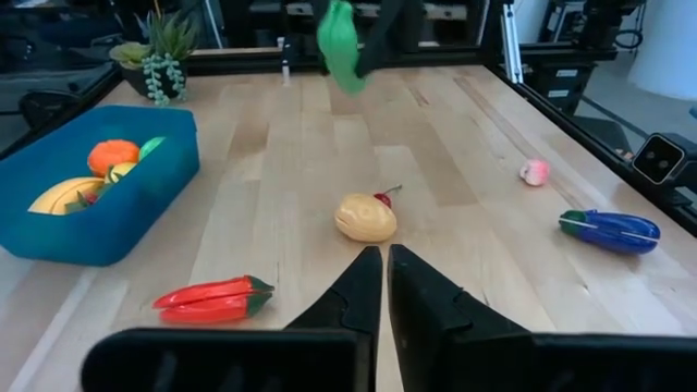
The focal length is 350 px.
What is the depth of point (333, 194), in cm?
38.4
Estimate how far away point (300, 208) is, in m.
0.366
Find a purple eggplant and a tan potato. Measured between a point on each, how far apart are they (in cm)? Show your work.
Purple eggplant: at (610, 228), depth ≈ 30.5 cm
Tan potato: at (365, 218), depth ≈ 30.9 cm
Difference in the image plane ≈ 21.4 cm
Depth difference = 30.9 - 30.5 = 0.4 cm
Total distance = √(difference in the image plane² + depth difference²) = √(21.4² + 0.4²) = 21.4 cm
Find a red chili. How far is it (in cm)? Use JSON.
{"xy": [211, 293], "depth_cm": 24.8}
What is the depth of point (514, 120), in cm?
52.8
